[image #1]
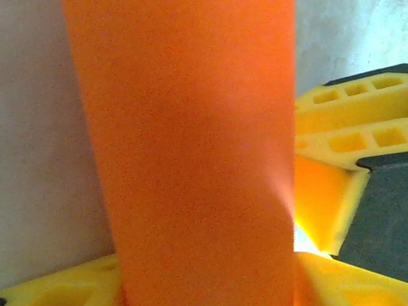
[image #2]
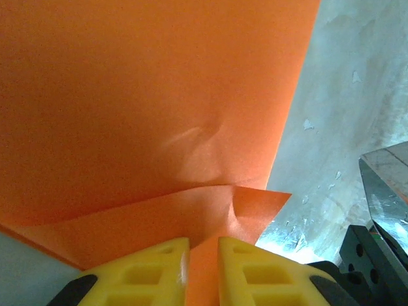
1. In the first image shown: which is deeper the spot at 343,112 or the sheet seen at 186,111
the spot at 343,112
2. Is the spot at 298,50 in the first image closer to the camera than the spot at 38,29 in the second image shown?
no
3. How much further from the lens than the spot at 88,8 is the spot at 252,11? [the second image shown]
~2.9 centimetres
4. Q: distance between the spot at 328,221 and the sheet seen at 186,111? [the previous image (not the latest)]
~6.4 centimetres
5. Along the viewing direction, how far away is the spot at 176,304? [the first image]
~7.0 centimetres
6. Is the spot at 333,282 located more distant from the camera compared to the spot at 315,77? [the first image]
no
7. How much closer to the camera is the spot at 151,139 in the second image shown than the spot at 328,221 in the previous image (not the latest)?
3.0 centimetres
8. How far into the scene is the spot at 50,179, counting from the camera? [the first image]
~7.5 centimetres
